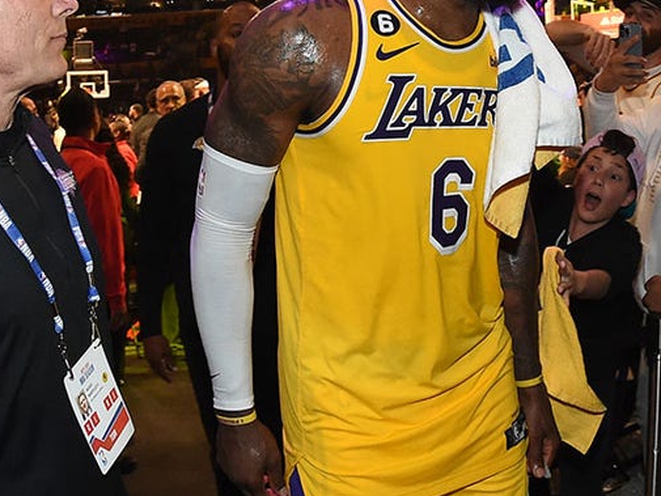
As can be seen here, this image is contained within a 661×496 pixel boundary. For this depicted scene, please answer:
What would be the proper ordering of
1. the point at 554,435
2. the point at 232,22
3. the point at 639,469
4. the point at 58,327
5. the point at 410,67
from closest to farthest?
the point at 58,327 → the point at 410,67 → the point at 554,435 → the point at 232,22 → the point at 639,469

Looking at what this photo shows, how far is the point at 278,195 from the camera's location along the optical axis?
2.74 metres

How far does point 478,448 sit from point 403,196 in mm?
664

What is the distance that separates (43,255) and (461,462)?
117cm

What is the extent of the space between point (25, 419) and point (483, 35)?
140cm

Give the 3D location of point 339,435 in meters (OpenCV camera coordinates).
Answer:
(0.02, 0.44, 2.65)

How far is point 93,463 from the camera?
7.05 ft

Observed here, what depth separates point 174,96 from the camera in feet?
31.5

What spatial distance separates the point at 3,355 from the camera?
197 cm

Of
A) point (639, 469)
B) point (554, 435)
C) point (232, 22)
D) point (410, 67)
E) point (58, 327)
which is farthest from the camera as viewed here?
point (639, 469)

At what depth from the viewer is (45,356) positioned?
2.03m

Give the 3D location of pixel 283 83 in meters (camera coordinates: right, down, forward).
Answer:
(-0.10, -0.36, 2.48)

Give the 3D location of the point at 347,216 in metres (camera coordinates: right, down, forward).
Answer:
(0.04, -0.07, 2.59)

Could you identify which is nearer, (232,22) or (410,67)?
(410,67)

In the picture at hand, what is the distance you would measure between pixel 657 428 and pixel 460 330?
56.6 inches

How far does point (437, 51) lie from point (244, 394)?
0.92 m

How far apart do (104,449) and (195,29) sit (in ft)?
128

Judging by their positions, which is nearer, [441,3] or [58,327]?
[58,327]

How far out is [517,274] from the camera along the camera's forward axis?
9.72 feet

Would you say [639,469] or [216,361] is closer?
[216,361]

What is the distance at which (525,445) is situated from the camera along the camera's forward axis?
292 centimetres

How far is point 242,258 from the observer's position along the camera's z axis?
8.71 ft

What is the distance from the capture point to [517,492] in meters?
2.84
